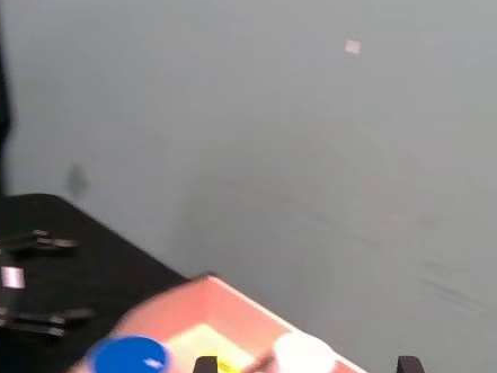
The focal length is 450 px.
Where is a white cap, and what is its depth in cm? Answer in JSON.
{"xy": [305, 358], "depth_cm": 26.3}
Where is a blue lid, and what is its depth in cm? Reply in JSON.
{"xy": [133, 360], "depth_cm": 29.9}
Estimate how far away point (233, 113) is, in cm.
54.9
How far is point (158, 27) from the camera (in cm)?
58.7
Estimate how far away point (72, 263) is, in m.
0.642
